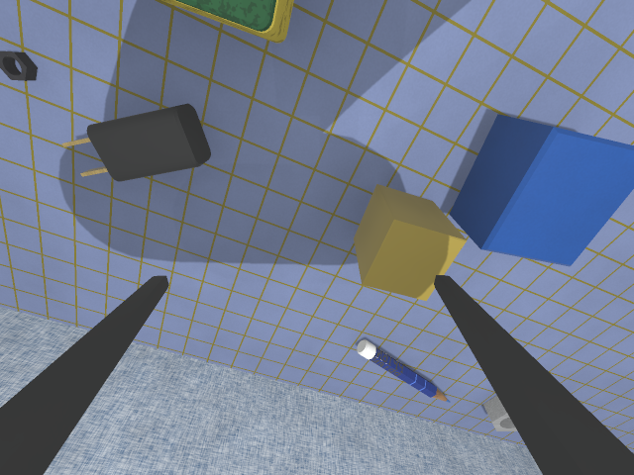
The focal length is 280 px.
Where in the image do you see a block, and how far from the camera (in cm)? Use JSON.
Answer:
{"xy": [542, 190], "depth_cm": 9.8}

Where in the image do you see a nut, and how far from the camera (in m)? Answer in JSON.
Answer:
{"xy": [12, 68], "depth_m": 0.111}

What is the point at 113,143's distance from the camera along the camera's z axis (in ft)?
0.357

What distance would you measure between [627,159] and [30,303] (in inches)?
11.95

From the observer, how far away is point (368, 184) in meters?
0.135

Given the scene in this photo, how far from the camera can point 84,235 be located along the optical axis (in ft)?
0.499

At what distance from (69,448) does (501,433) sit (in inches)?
20.00

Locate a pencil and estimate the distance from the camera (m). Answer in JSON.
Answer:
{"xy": [398, 370], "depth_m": 0.190}

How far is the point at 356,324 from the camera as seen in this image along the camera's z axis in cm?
18.2

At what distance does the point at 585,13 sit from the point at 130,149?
176mm

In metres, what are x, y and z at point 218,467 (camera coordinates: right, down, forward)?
(-0.144, 0.336, 0.410)

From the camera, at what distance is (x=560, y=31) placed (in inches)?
4.08

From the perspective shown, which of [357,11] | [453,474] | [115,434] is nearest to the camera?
[357,11]

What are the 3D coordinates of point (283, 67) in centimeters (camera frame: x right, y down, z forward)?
(-1.3, -6.7, 11.1)

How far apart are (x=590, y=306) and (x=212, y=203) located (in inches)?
8.96

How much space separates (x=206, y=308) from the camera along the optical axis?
0.177m

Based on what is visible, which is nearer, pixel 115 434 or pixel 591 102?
pixel 591 102

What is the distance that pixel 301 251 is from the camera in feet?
0.507

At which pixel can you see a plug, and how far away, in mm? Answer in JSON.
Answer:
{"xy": [148, 143], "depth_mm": 108}

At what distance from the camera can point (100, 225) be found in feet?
0.488

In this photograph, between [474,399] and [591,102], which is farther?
[474,399]
